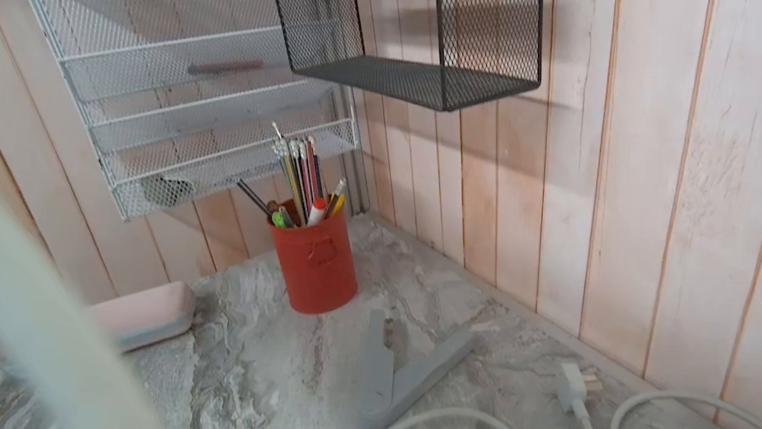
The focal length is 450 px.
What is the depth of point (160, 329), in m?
0.54
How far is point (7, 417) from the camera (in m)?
0.47
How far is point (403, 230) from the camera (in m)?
0.75
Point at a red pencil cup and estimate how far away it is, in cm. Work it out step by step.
Position in the image: (315, 256)
Edge pixels: (280, 263), (349, 246)
Apparent size = sqrt((349 - 280)^2 + (263 - 246)^2) = 71 px
Physical size: about 8.5 cm
Distance from the camera = focal length * physical size / apparent size = 450 * 8.5 / 71 = 53.9 cm
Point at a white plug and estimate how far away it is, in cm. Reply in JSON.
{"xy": [577, 383], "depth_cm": 40.0}
